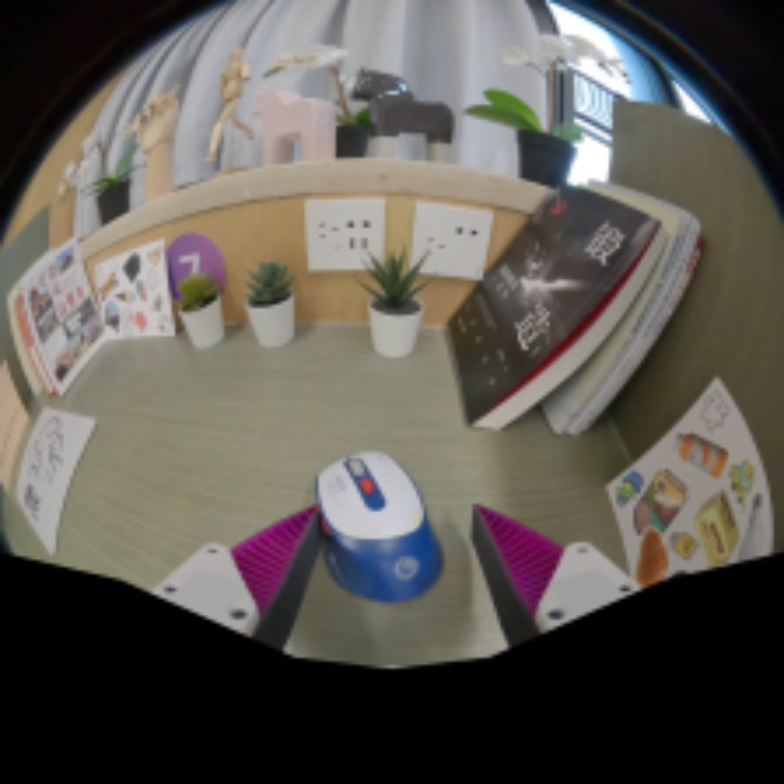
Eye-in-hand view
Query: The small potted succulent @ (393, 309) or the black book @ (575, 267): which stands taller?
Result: the black book
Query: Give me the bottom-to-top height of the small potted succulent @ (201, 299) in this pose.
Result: 8.9 cm
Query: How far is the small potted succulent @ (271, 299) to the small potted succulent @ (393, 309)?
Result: 13.9 cm
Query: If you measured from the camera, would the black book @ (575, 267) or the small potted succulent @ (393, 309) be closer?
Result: the black book
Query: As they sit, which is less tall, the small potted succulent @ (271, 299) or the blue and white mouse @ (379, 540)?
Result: the blue and white mouse
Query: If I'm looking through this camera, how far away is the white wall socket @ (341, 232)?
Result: 30.3 cm
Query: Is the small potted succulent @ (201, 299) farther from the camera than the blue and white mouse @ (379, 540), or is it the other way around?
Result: the small potted succulent
